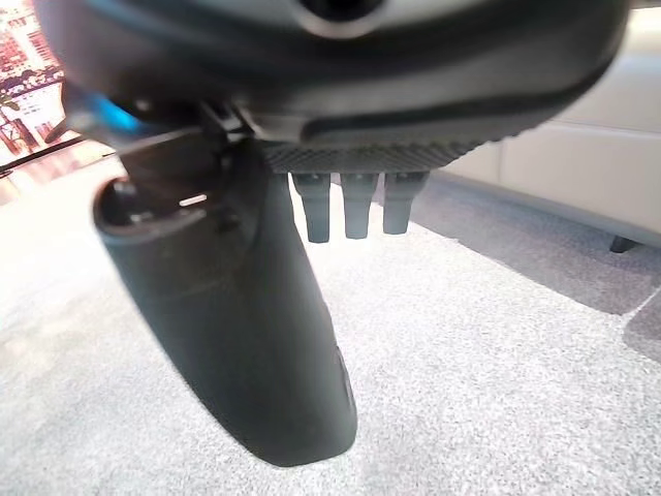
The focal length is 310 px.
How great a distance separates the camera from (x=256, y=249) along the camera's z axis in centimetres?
6.6

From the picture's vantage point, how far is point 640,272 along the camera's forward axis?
1.646 feet

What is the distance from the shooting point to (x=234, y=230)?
2.39 inches

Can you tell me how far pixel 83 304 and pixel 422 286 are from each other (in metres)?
0.896

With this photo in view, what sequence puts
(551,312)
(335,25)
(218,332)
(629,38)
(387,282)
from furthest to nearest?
(387,282) → (551,312) → (629,38) → (218,332) → (335,25)

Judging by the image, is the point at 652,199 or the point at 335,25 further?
the point at 652,199

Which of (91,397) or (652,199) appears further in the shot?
(91,397)

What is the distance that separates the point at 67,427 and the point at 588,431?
790 mm

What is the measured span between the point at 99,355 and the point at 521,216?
38.37 inches

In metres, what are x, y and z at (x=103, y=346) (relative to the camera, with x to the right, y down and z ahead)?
(-0.505, 0.199, 0.695)

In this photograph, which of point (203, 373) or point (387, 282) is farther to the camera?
point (387, 282)

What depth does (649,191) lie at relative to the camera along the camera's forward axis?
0.400 m

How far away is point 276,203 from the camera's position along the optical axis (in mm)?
69

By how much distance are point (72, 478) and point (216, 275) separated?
63.9 centimetres

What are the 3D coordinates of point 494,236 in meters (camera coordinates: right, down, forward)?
(0.352, -0.047, 0.663)

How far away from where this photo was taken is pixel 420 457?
37.6 cm

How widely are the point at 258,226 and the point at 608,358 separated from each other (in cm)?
53.9

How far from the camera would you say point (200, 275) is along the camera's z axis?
0.061 metres

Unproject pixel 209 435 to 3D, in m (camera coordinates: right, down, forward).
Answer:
(-0.181, 0.268, 0.469)

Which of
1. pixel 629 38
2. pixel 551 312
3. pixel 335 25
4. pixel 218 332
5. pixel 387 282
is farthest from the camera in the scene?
pixel 387 282

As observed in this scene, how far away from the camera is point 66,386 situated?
2.037ft

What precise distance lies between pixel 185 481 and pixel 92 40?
53.6cm

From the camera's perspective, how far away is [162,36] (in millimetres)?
44
